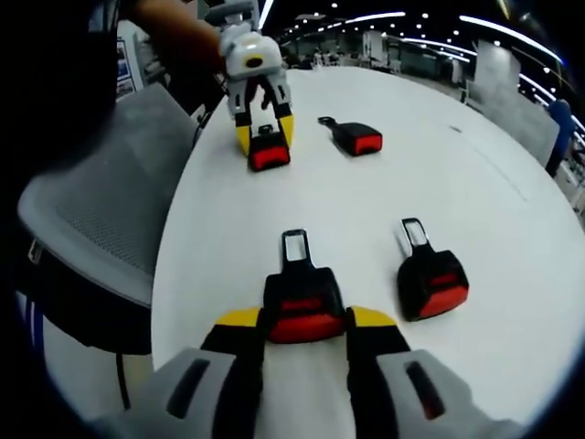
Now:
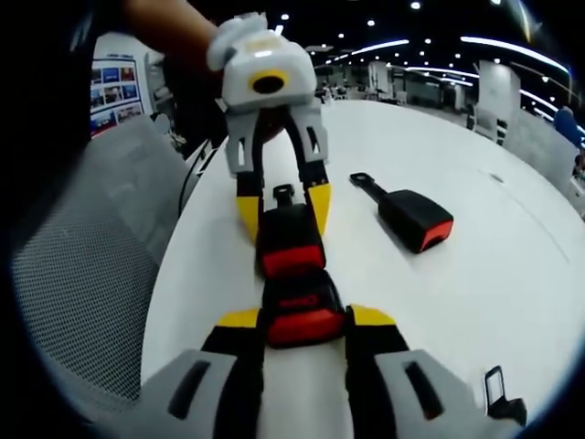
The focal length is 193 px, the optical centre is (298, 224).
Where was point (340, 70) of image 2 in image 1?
[333, 38]
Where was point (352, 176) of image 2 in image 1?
[319, 119]
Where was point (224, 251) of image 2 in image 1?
[226, 164]
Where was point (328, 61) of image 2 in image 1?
[321, 29]
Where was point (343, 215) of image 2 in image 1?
[307, 139]
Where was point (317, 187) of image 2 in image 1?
[285, 117]
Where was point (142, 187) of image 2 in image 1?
[161, 135]
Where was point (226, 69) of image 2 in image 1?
[230, 55]
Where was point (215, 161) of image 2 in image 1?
[214, 118]
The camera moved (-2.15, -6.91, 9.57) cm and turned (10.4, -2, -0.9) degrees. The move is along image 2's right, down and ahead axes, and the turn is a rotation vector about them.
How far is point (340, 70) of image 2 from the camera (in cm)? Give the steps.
In image 1: (333, 38)
Lens distortion: too large to triangulate
Estimated depth ≈ 466.0 cm
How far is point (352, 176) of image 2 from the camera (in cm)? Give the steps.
In image 1: (319, 119)
Lens distortion: too large to triangulate
Estimated depth ≈ 25.7 cm
